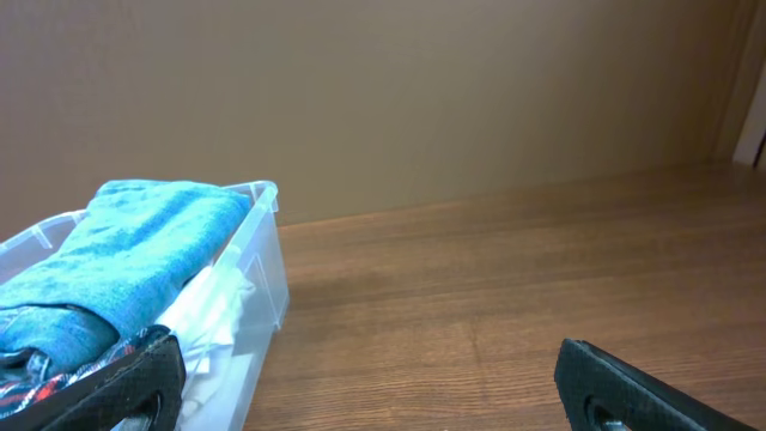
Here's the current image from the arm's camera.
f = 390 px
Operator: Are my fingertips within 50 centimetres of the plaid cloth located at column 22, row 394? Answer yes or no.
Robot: Yes.
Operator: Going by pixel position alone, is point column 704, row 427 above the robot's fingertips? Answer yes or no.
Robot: No.
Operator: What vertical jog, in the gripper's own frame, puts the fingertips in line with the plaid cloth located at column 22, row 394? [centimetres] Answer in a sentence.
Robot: The TCP, moving up or down in the gripper frame to center on the plaid cloth located at column 22, row 394, needs to go 11.0 centimetres down.
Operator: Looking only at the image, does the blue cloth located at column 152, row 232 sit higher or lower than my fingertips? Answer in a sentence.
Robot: In the image, the blue cloth located at column 152, row 232 appears higher than the fingertips.
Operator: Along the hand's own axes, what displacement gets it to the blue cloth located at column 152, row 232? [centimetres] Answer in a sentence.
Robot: The fingertips will meet the blue cloth located at column 152, row 232 after a gripper-frame move of 21.2 centimetres left, 9.3 centimetres down and 24.5 centimetres forward.
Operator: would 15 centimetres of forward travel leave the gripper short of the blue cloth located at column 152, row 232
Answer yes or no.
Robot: Yes.
